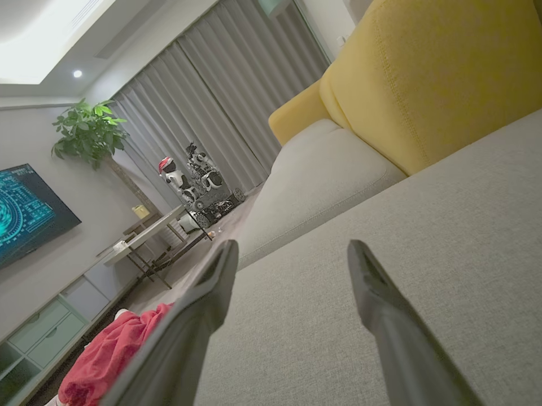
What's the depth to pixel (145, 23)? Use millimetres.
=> 3499 millimetres
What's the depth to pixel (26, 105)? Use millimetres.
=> 3140 millimetres
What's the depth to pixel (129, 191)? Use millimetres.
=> 3683 millimetres
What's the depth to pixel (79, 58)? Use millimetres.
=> 3279 millimetres
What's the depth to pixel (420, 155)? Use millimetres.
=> 610 millimetres
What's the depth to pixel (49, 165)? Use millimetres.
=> 3006 millimetres
